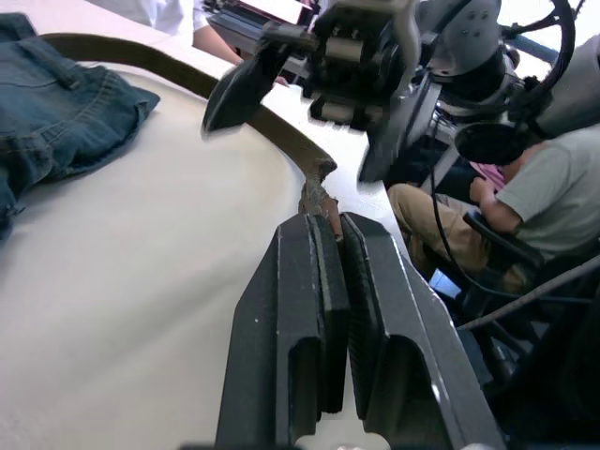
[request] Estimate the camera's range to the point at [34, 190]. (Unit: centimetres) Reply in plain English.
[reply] The point at [34, 190] sits 23.9 cm from the camera.
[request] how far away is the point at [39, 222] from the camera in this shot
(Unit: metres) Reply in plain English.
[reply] Along the camera's viewing axis, the point at [39, 222] is 0.219 m out.
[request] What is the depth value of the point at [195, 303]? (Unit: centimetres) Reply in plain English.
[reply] Looking through the camera, the point at [195, 303] is about 21.5 cm away.
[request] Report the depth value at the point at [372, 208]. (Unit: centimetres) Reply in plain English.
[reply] The z-distance from the camera to the point at [372, 208] is 40.1 cm.
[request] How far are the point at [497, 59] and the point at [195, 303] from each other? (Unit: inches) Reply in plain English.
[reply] The point at [497, 59] and the point at [195, 303] are 11.2 in apart.
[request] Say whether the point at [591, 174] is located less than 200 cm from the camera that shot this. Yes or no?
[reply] Yes.
